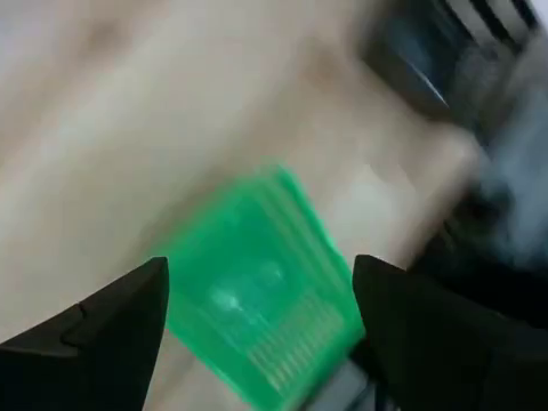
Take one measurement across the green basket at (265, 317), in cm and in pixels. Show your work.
Actual size ≈ 14.9 cm
Opposite edges: (197, 356), (325, 234)
Apparent size = sqrt((325 - 197)^2 + (356 - 234)^2) = 177 px
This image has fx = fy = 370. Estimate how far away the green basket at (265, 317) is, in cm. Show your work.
Distance from the camera = focal length * actual size / apparent size = 370 * 14.9 / 177 = 31.1 cm
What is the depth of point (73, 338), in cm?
6.1
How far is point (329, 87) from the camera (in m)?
0.292
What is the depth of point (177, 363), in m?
0.290
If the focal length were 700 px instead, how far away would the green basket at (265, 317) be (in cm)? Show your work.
Distance from the camera = focal length * actual size / apparent size = 700 * 14.9 / 177 = 58.9 cm
